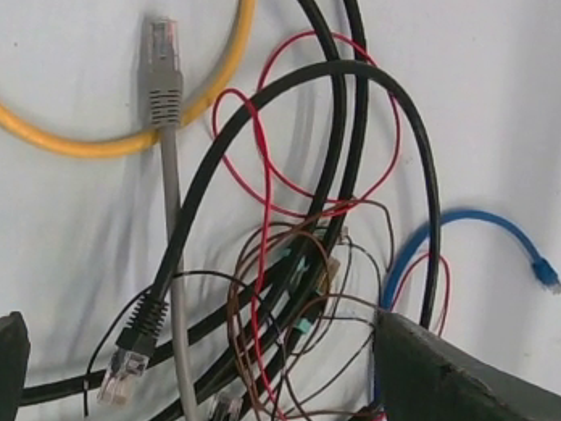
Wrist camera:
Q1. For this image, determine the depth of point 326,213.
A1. 31.5 cm.

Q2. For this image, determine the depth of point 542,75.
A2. 50.8 cm.

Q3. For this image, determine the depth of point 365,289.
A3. 36.9 cm.

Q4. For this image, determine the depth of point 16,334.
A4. 13.4 cm.

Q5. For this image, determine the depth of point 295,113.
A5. 31.8 cm.

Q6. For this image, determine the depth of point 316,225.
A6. 32.4 cm.

